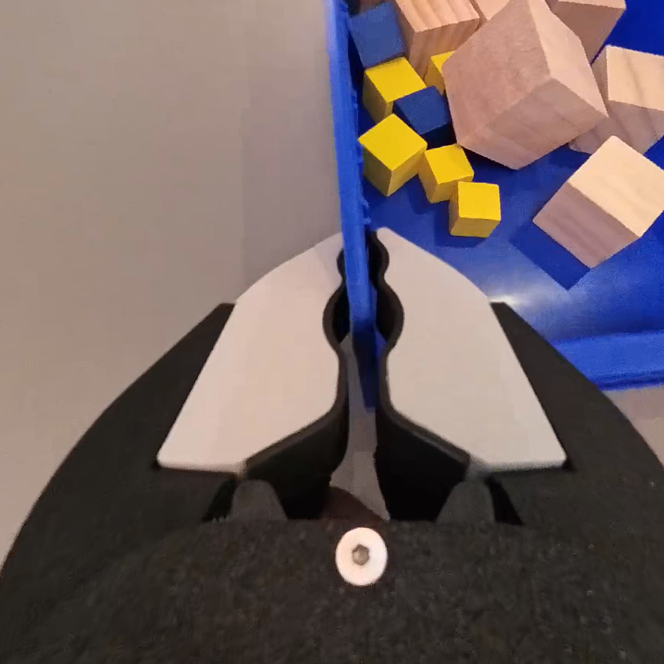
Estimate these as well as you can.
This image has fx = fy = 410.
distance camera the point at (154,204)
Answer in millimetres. It's 213 millimetres away.
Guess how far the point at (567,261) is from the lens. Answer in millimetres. Maybe 198 millimetres.
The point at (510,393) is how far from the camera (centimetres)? The camera is 7 centimetres from the point at (510,393).
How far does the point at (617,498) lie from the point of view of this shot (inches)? That's 2 inches.
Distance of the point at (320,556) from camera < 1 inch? nope
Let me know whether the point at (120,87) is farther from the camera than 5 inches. yep
